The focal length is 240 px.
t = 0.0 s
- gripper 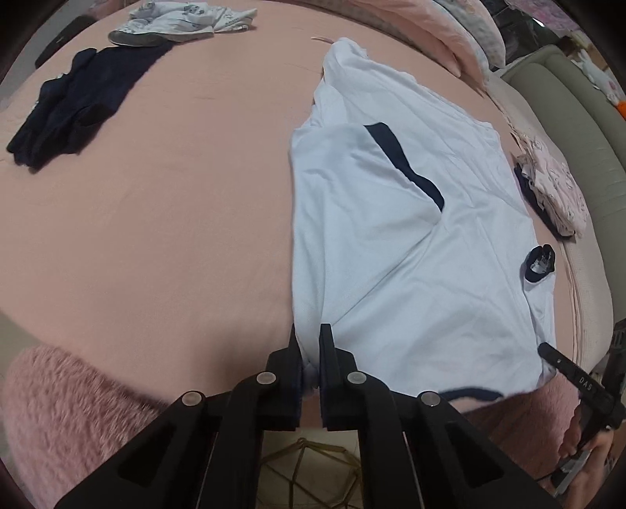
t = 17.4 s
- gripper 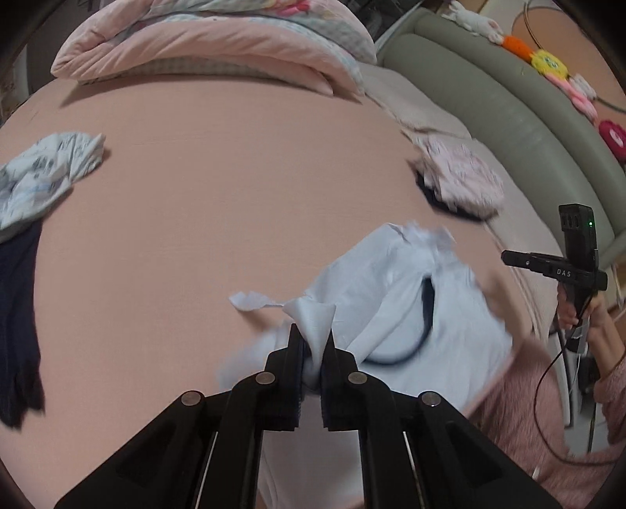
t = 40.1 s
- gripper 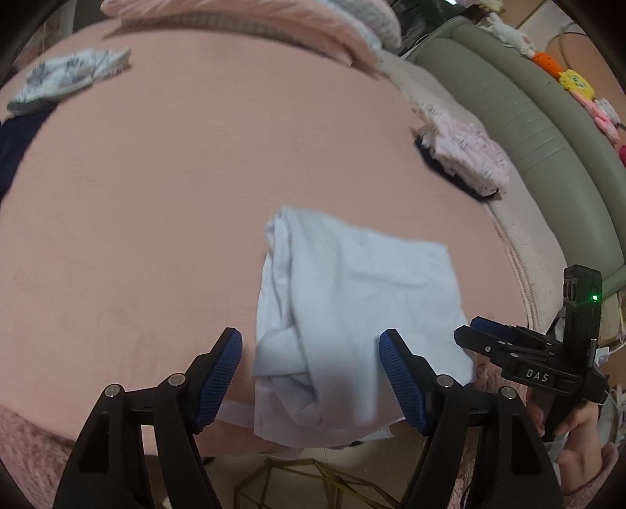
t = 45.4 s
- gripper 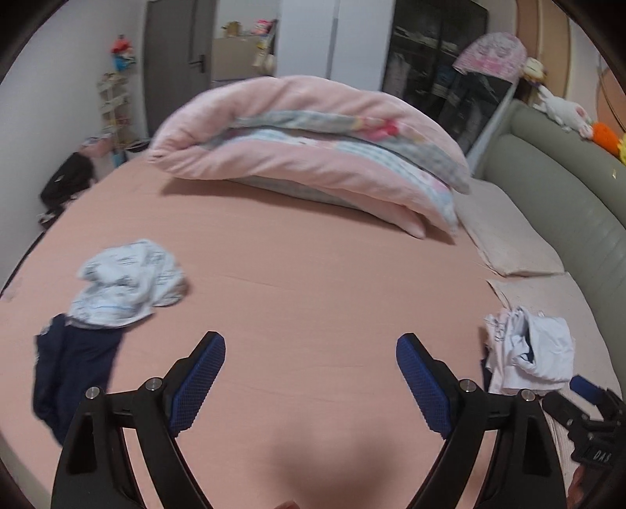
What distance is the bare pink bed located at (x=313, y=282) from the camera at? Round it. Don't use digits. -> Fifty centimetres.
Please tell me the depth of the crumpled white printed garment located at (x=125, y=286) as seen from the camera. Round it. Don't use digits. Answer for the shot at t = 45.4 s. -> Thirty-seven centimetres.
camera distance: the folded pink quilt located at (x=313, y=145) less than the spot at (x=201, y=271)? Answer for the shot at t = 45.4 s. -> No.
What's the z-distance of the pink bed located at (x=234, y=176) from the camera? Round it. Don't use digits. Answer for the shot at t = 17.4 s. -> Thirty-one centimetres.
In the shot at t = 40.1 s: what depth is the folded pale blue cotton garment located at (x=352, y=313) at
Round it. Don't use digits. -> Fifteen centimetres.
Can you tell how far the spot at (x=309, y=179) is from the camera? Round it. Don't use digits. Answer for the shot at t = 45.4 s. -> Fifty-seven centimetres.
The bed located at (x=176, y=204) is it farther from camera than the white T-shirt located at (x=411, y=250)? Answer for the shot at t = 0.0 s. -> No.
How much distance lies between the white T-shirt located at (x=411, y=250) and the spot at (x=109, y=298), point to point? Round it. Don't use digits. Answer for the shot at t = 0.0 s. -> Twenty centimetres.
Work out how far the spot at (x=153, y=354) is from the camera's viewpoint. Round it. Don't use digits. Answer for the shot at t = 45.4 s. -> Thirty-four centimetres.
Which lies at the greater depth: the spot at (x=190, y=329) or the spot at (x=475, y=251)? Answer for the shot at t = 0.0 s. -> The spot at (x=475, y=251).
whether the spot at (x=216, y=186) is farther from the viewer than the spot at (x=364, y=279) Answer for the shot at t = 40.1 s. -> Yes.
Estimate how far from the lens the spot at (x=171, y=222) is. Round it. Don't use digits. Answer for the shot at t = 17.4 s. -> Twenty-four centimetres.
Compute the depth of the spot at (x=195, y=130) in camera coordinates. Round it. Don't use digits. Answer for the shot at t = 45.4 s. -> Fifty-four centimetres.
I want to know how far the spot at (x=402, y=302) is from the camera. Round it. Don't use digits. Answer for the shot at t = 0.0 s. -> Fifteen centimetres.
